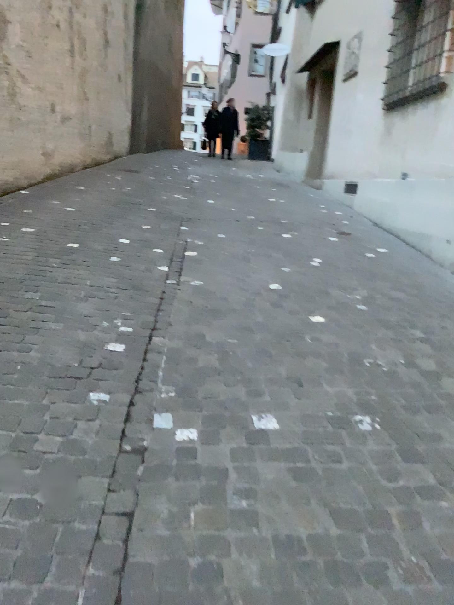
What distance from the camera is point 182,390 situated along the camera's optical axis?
2.36m

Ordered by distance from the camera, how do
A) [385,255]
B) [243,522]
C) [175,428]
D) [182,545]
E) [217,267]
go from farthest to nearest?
[385,255], [217,267], [175,428], [243,522], [182,545]

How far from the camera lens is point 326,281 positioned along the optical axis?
13.2 feet

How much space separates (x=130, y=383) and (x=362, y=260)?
2.99 meters

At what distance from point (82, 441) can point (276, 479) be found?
750 mm

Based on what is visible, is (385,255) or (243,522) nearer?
(243,522)

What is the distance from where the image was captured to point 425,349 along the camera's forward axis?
2908mm

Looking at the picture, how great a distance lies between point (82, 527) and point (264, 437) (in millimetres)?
789

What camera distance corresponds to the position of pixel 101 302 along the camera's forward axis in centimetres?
326

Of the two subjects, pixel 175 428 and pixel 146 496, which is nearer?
pixel 146 496

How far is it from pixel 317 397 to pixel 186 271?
196 centimetres

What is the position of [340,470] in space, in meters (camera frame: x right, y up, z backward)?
(0.43, -0.65, -1.87)

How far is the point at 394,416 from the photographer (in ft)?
7.33

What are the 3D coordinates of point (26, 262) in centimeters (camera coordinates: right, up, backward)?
(-153, 26, -382)

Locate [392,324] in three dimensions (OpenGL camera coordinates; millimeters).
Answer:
(1086, -182, -3264)

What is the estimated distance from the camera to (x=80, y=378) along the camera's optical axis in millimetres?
2355

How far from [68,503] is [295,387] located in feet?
3.90

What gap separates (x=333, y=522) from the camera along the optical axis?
1624mm

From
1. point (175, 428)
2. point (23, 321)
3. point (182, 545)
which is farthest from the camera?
point (23, 321)

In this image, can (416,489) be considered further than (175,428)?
No

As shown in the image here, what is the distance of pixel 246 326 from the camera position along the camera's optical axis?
3.10 meters

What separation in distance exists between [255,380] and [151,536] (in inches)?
41.8

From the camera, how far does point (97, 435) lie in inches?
77.8
